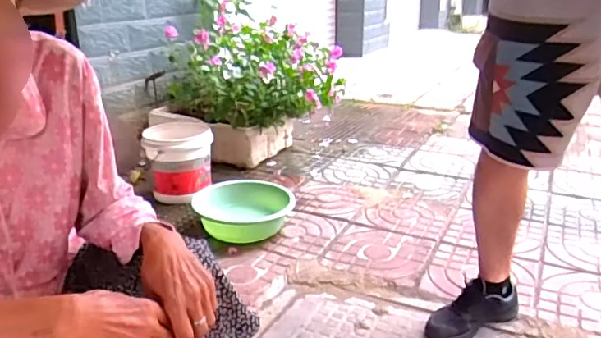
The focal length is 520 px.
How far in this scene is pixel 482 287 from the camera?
1.214 meters

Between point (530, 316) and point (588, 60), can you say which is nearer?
point (588, 60)

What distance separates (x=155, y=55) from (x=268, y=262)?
1.400 meters

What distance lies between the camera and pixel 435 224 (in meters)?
1.715

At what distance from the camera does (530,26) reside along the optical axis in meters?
0.950

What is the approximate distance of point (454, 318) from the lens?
121.3 centimetres

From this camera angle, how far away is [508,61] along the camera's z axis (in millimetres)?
981

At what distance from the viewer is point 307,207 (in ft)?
6.072

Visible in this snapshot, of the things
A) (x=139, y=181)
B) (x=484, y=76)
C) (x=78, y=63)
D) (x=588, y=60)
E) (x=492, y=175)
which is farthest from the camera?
(x=139, y=181)

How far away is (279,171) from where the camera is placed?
2209 millimetres

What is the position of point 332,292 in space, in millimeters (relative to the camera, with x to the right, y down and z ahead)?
(85, 334, 1408)

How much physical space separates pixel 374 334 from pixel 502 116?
59.4cm

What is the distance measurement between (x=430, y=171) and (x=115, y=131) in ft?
4.453

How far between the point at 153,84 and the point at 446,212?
150.6cm

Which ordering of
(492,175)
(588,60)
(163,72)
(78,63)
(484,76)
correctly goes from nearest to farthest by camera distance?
(78,63)
(588,60)
(484,76)
(492,175)
(163,72)

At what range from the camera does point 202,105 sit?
2380 millimetres

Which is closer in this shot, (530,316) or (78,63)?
(78,63)

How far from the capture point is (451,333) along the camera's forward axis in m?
1.204

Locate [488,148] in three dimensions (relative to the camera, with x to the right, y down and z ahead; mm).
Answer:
(361, -40, 1000)

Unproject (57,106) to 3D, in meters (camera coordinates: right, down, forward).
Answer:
(-0.350, -0.090, 0.749)

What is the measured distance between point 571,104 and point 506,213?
0.331 metres

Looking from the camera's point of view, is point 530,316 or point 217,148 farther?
point 217,148

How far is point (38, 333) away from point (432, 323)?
0.917 m
